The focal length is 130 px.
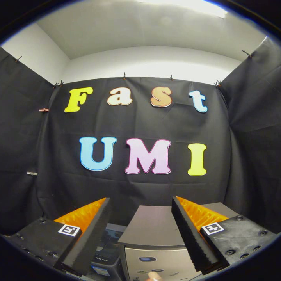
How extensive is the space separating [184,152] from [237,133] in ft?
1.77

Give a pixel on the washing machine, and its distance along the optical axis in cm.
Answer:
(151, 234), 25.5 cm

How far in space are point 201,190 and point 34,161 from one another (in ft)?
5.05

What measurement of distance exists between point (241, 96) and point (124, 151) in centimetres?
115.4

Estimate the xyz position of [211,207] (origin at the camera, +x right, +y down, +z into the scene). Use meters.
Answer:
(0.303, 0.320, 0.409)

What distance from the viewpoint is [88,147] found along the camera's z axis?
102.4cm

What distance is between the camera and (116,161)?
99.0cm

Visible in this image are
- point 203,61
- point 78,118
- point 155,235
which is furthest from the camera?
point 203,61

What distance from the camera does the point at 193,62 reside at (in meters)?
1.26

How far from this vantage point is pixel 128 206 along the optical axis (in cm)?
87.5

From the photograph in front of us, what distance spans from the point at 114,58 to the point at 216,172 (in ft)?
6.44

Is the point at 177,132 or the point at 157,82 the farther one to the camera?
the point at 157,82

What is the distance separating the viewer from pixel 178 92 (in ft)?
3.84

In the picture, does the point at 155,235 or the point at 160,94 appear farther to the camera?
the point at 160,94

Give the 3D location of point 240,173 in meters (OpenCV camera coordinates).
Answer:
(0.826, 0.306, 0.785)

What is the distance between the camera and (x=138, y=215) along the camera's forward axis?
395 millimetres

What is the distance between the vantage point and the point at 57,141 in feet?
3.37

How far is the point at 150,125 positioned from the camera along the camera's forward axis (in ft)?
3.56
